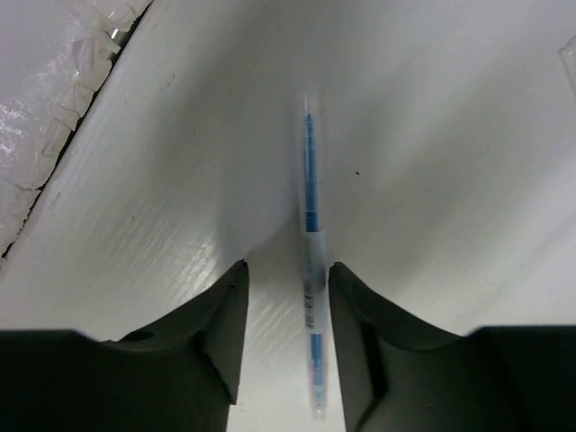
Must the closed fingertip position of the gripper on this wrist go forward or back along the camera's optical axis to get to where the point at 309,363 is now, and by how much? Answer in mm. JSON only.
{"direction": "forward", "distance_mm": 20}

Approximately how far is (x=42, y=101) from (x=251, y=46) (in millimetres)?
75

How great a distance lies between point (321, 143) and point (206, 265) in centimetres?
7.0

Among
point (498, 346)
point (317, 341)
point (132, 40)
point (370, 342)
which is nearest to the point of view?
point (498, 346)

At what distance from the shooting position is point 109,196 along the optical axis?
139 mm

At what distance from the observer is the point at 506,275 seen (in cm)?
16.0

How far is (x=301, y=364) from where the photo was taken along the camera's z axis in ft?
0.55

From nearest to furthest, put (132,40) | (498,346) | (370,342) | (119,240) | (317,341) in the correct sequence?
(498,346) < (370,342) < (132,40) < (119,240) < (317,341)

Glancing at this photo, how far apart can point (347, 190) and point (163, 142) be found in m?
0.07

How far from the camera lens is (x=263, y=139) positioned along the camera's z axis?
13.5cm

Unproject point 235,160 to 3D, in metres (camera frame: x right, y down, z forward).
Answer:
(-0.023, -0.023, 0.137)

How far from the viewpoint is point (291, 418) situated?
18.0cm

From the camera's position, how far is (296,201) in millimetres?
143

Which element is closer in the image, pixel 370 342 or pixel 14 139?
pixel 370 342

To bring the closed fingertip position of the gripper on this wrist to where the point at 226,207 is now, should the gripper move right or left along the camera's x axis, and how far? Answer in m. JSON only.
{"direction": "left", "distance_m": 0.025}

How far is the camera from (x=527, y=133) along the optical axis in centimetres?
14.0

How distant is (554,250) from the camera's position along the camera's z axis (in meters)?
0.16

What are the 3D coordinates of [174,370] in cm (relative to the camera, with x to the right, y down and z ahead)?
(-1.8, 2.3, 5.3)

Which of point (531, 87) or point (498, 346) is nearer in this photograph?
point (498, 346)

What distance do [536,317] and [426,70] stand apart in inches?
5.02

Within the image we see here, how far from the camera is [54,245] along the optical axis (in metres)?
0.14

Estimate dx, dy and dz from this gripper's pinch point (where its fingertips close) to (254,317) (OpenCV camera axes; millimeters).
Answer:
(-15, 22, 11)

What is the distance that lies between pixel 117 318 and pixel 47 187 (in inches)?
2.45

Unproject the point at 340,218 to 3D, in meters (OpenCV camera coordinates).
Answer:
(0.019, -0.001, 0.147)

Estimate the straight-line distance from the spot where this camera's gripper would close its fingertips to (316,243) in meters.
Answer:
0.02

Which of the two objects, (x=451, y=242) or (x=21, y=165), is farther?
(x=451, y=242)
